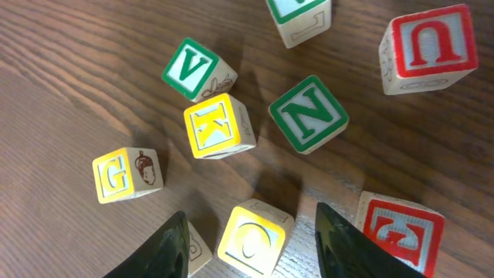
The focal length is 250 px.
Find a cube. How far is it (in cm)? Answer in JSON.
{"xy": [197, 73], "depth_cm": 14.6}
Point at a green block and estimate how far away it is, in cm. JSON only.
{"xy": [309, 115], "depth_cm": 12.3}
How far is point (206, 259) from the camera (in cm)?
15.7
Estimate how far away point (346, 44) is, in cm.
15.0
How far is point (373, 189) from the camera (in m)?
0.14
